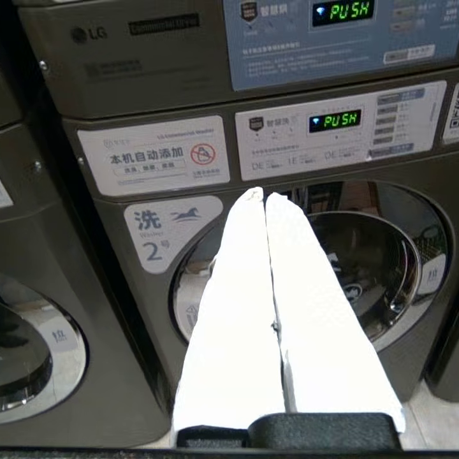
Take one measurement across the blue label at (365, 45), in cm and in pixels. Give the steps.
Actual size ~ 28.2 cm
Opposite edges: (227, 45), (458, 45)
Size in pixels = 458 - 227 = 231 px
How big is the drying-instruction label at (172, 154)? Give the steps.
Actual size ~ 18.8 cm
Opposite edges: (89, 164), (225, 149)
Size in pixels = sqrt((225 - 89)**2 + (164 - 149)**2) = 137 px
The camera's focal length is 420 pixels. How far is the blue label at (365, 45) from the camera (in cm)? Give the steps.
Depth = focal length * actual size / size in pixels = 420 * 28.2 / 231 = 51.3 cm
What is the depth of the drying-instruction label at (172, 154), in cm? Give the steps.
Depth = focal length * actual size / size in pixels = 420 * 18.8 / 137 = 57.6 cm
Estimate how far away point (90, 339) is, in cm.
84.0
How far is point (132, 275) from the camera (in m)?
0.731
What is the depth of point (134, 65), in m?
0.480
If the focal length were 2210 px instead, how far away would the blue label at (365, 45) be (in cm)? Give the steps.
Depth = focal length * actual size / size in pixels = 2210 * 28.2 / 231 = 269.8 cm
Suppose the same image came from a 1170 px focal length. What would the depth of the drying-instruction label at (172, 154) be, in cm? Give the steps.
Depth = focal length * actual size / size in pixels = 1170 * 18.8 / 137 = 160.6 cm
